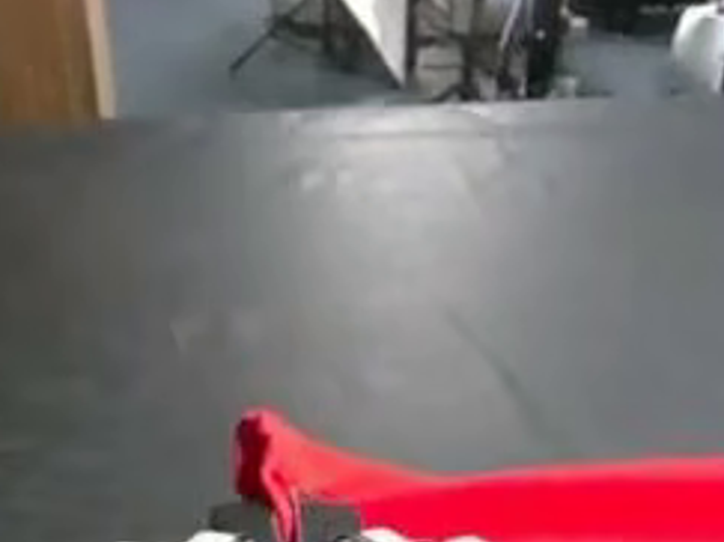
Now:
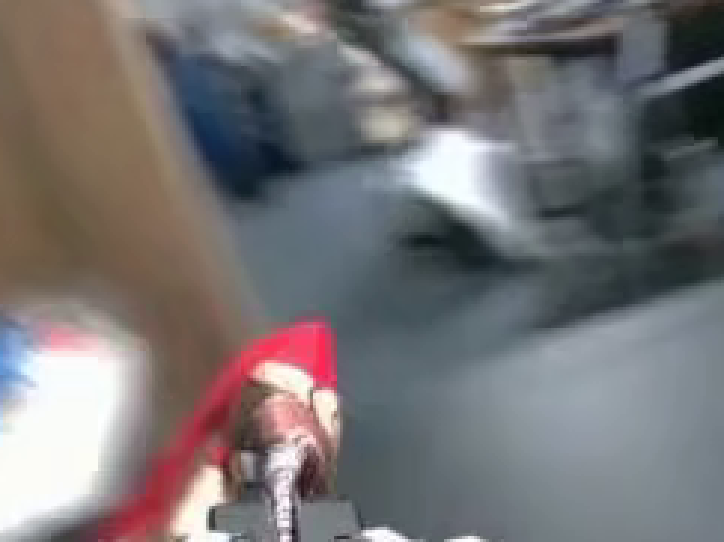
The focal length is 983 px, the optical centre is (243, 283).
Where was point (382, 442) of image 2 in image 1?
[222, 159]
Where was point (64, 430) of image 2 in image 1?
out of view
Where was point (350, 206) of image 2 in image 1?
out of view
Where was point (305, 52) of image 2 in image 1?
out of view
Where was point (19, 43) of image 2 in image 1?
out of view
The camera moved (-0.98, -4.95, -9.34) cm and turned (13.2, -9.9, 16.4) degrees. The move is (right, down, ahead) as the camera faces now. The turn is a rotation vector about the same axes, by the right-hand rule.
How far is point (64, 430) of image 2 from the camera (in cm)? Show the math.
In image 1: out of view, so can't triangulate
Depth ≈ 83.0 cm
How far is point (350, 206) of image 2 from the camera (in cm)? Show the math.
In image 1: out of view, so can't triangulate
Depth ≈ 496.6 cm
